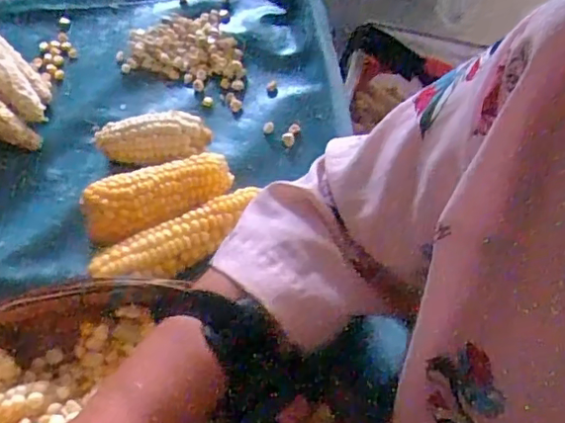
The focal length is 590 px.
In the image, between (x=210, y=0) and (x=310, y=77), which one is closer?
(x=310, y=77)

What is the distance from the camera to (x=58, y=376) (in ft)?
1.387

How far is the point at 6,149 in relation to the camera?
523 mm

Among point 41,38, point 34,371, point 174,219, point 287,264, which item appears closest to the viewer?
point 287,264

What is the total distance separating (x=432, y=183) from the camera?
1.009 ft

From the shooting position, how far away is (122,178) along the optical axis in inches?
18.34

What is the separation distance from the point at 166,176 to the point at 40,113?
0.538ft

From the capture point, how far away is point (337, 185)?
365mm

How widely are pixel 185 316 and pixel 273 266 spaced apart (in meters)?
0.059

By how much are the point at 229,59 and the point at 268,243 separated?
294 millimetres

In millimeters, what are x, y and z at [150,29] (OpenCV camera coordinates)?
(-137, -189, 607)

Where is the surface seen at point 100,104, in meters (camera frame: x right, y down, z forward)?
(-0.177, -0.104, 0.567)

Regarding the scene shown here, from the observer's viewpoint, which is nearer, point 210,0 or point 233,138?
point 233,138

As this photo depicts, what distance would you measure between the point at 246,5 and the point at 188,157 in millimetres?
222

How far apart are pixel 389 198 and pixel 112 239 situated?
0.235 m

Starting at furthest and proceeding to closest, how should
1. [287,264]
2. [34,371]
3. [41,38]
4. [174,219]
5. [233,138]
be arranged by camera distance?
[41,38] > [233,138] > [174,219] > [34,371] > [287,264]

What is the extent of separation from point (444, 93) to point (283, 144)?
0.242 metres

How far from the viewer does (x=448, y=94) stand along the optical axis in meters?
0.312

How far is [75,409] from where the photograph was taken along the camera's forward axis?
38.5 centimetres

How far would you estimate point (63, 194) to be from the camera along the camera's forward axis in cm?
51.1

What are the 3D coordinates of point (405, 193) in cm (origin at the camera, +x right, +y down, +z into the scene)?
(6.8, -1.0, 32.7)

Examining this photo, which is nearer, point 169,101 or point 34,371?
point 34,371

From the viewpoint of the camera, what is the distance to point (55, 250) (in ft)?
1.591
